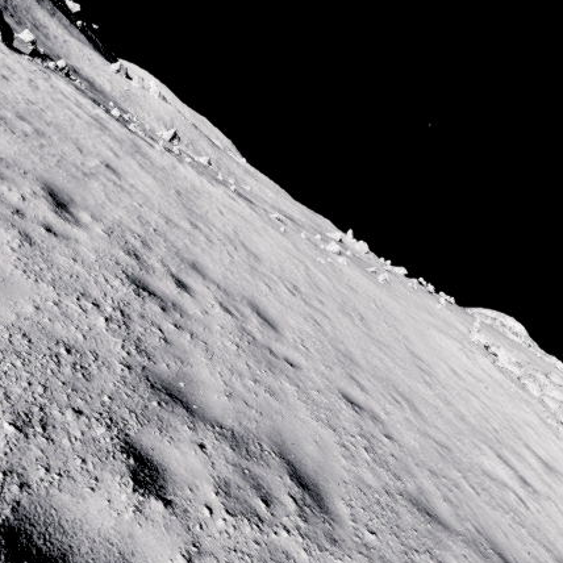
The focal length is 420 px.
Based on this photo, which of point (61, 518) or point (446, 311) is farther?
point (446, 311)

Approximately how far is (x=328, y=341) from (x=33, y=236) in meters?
6.23

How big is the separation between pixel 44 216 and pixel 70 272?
1.43m

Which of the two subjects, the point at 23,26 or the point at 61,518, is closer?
the point at 61,518

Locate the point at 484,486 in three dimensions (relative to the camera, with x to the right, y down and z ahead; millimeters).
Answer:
(4170, 4191, 8162)

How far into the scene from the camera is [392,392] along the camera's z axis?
9.53 m

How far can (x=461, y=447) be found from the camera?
30.4ft

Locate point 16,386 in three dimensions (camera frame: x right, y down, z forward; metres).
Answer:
(-1.99, 0.80, 3.33)

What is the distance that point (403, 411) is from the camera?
350 inches

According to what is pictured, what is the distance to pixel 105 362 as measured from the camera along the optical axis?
4259 millimetres

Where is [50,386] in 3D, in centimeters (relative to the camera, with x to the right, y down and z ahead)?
(-186, 86, 354)

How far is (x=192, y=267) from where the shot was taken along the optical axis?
8282 millimetres

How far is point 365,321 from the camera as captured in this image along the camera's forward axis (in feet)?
44.0

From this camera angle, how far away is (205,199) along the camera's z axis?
47.7 feet

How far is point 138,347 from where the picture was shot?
4.85m

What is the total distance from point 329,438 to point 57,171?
678 cm

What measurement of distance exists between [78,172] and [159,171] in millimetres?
5207

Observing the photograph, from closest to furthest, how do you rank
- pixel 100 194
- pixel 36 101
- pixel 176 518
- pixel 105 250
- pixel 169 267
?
pixel 176 518 < pixel 105 250 < pixel 169 267 < pixel 100 194 < pixel 36 101

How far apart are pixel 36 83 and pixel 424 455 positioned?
51.0 feet

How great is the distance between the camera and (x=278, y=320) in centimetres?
879

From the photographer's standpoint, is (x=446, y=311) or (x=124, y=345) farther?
(x=446, y=311)

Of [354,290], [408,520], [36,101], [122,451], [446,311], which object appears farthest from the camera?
[446,311]

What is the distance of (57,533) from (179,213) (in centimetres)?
917
